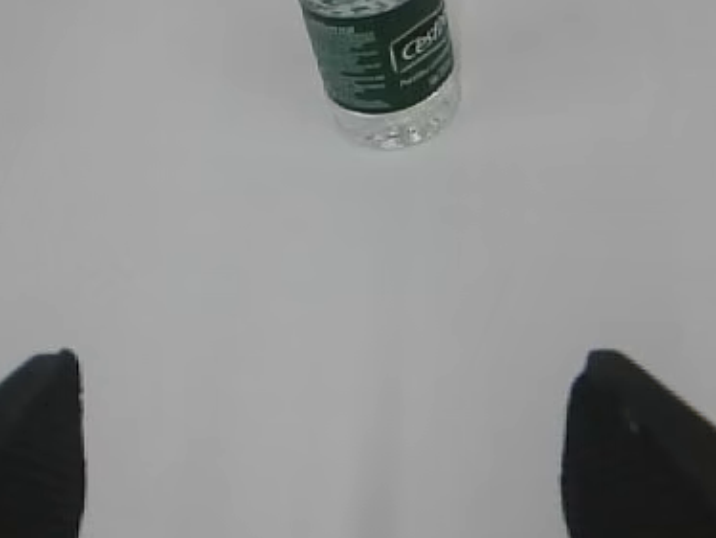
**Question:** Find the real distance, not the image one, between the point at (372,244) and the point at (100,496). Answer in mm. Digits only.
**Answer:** 142

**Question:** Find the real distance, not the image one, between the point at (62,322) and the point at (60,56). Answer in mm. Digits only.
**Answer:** 176

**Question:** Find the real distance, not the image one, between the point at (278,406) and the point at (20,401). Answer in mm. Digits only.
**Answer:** 256

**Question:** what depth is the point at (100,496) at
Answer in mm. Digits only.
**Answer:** 345

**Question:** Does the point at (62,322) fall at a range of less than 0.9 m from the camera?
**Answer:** Yes.

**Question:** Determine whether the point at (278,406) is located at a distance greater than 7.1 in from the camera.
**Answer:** Yes.

